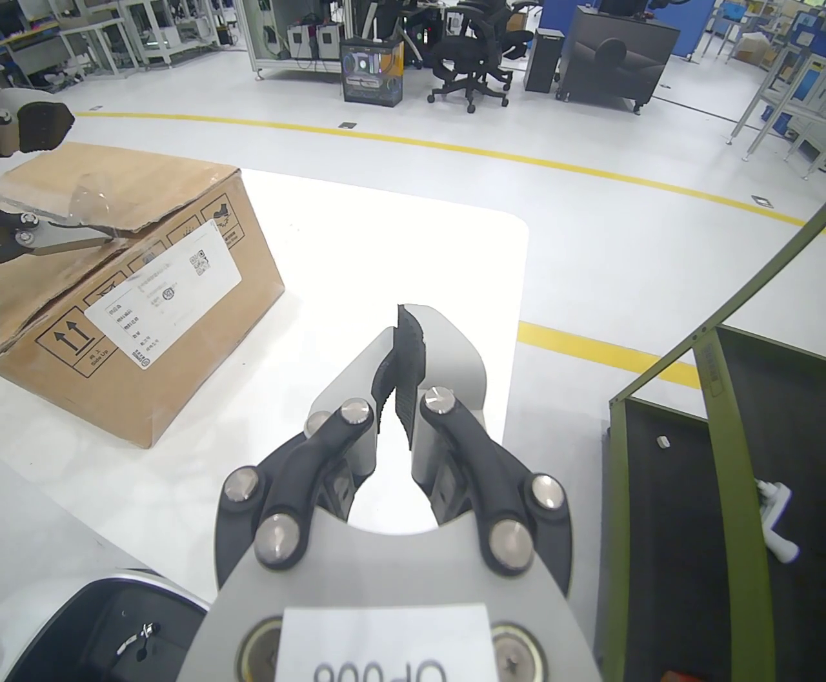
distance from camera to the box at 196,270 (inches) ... 11.4
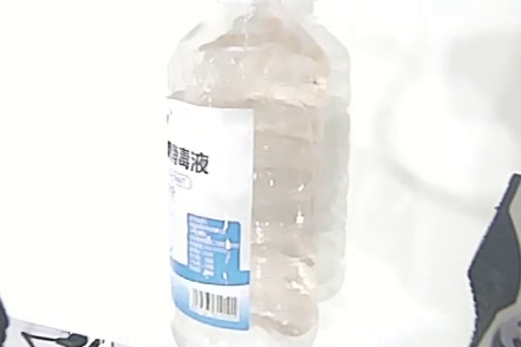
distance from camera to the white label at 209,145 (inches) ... 8.3
